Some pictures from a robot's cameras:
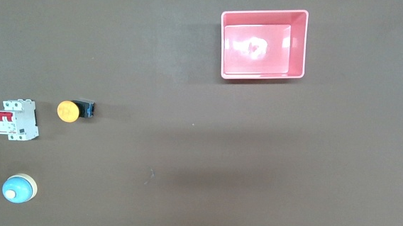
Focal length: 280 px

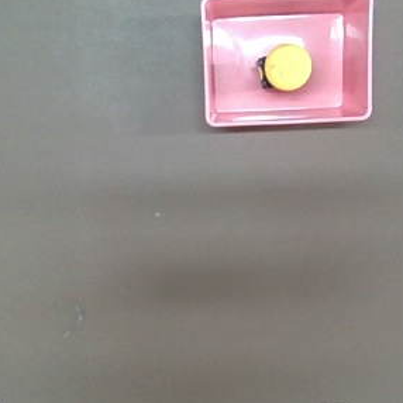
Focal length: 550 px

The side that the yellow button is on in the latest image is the right.
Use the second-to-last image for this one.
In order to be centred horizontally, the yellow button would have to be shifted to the right.
